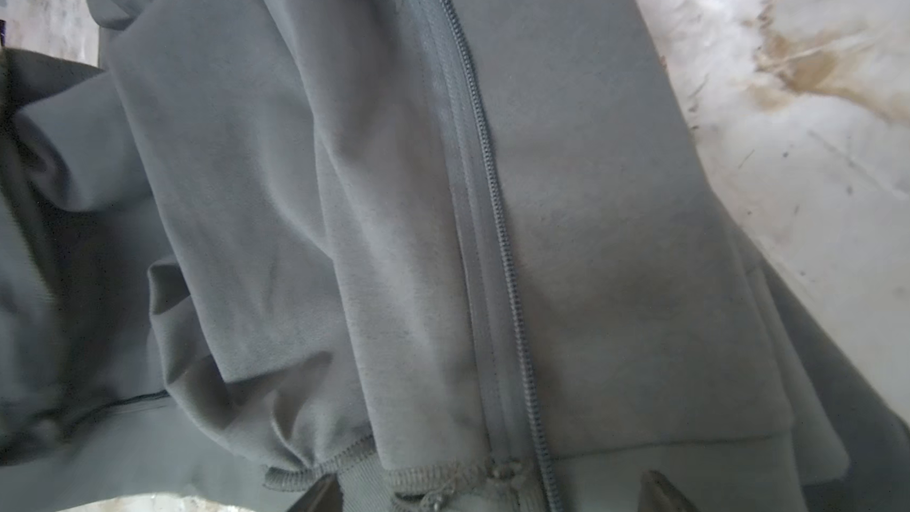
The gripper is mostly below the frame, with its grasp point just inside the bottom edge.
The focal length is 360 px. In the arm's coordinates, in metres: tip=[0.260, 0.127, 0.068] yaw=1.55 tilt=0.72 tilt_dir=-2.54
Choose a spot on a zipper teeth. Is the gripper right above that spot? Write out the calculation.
Zipper teeth: pixel (543, 455)
Spot straight below the gripper: (526, 455)
Offset right in the image ≈ 0.005 m
Offset up in the image ≈ 0.000 m
Image right, in the arm's axes = (cos(yaw), sin(yaw)) = (cos(1.55), sin(1.55)) = (0.021, 1.000)
Image up, in the arm's axes = (-sin(yaw), cos(yaw)) = (-1.000, 0.021)
Move = offset right · image right + offset up · image up = 0.005 · (0.021, 1.000) + 0.000 · (-1.000, 0.021) = (0.000, 0.005) m
New position = tip + move = (0.260, 0.127) + (0.000, 0.005) = (0.260, 0.132) m
Length of the move = √(0.000² + 0.005²) = 0.005 m
Lined up (within 0.02 m)? 0.005 < 0.02, so yes
